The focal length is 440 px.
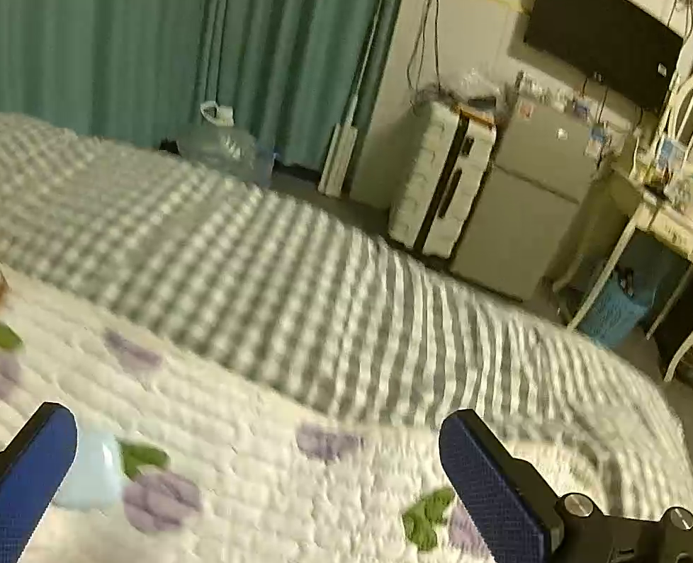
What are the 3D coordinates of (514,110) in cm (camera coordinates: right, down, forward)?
(63.4, -60.3, 142.5)

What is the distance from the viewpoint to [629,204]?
1.482 metres

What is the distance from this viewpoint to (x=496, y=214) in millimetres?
1641

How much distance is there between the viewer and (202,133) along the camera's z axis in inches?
56.78

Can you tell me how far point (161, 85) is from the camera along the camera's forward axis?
1.704m

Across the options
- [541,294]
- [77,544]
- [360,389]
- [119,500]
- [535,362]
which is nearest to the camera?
[77,544]

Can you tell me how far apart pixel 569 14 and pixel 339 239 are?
69.74 inches

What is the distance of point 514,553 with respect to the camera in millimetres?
71

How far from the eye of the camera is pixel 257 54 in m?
1.913

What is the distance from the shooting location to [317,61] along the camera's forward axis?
6.207 feet

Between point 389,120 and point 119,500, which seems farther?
point 389,120

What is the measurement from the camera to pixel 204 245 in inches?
13.48

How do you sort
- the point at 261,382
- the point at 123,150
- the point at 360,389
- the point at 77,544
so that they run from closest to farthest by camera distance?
1. the point at 77,544
2. the point at 261,382
3. the point at 360,389
4. the point at 123,150

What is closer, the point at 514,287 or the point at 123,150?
the point at 123,150

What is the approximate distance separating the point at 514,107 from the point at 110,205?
146.9 cm

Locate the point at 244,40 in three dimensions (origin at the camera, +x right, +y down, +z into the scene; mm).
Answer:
(-451, -1194, 1880)

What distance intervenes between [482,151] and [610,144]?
2.417ft

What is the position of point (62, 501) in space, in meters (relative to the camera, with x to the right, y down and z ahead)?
(-0.155, 0.129, 0.187)

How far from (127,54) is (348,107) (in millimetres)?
1044

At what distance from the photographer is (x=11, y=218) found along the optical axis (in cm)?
30.7

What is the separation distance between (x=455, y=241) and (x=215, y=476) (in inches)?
63.19

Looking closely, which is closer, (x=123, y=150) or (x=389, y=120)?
(x=123, y=150)

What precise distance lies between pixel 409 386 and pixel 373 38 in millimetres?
1895
